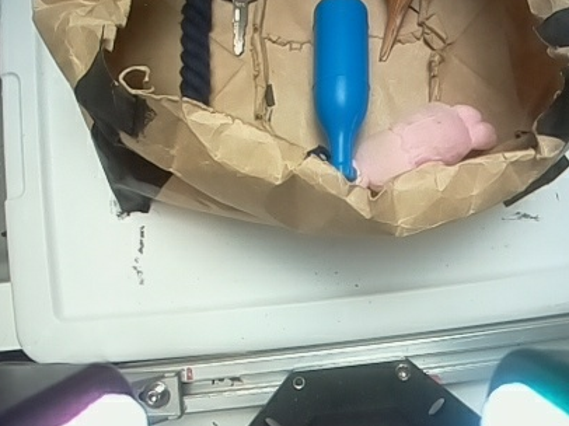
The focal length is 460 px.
Point to a white table. If it isn't there, say "skip".
(338,265)
Along the viewing direction, how far away is the spot at pixel (543,229) (centimeters)? Digits only.
28.4
What is the direct line distance between the spot at pixel (557,262) and the spot at pixel (217,88) (centimeters)? Digits only.
24.1
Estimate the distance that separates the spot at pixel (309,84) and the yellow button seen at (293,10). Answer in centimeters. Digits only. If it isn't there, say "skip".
skip
